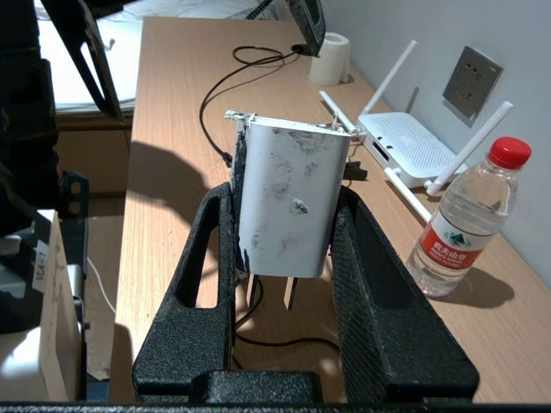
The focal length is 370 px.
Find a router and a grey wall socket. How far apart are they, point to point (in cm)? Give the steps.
Router: pixel (403, 143), depth ≈ 67.7 cm
Grey wall socket: pixel (472, 82), depth ≈ 64.4 cm
Offset in the image plane ≈ 15.0 cm
Depth offset = 67.7 - 64.4 = 3.3 cm
Distance = sqrt(offset in the image plane^2 + depth offset^2) = sqrt(15.0^2 + 3.3^2) = 15.4 cm
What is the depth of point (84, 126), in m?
1.369
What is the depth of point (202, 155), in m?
0.655
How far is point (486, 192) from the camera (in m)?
0.373
